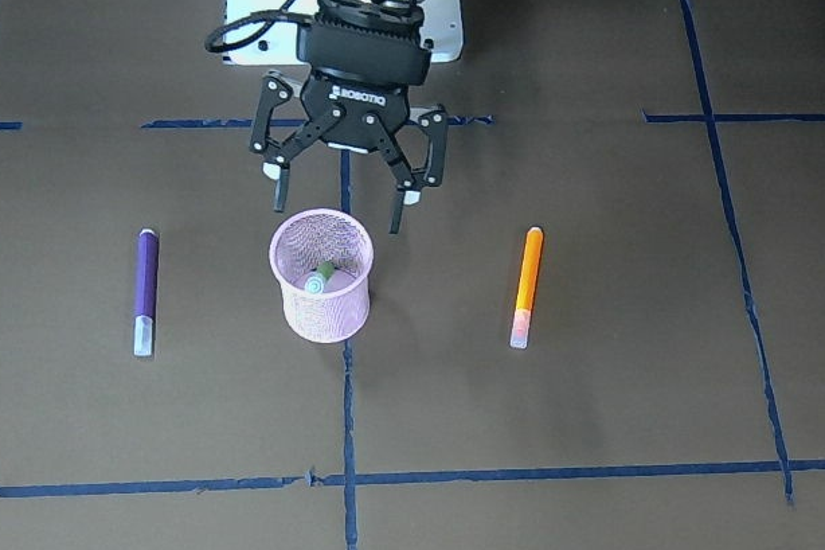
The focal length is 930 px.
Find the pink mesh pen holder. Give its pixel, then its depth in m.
(323, 257), 0.906 m
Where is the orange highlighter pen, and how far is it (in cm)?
(532, 260), 92.7 cm
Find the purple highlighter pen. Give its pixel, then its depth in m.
(147, 275), 0.902 m
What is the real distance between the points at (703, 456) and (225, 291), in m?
0.482
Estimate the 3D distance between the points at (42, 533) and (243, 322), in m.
0.261
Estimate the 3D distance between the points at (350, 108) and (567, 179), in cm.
35.0
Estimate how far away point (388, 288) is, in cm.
91.4
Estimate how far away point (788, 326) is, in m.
0.921
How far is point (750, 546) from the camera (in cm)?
82.8
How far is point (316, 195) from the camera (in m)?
0.956
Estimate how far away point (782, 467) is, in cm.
85.5
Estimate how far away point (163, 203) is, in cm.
94.5
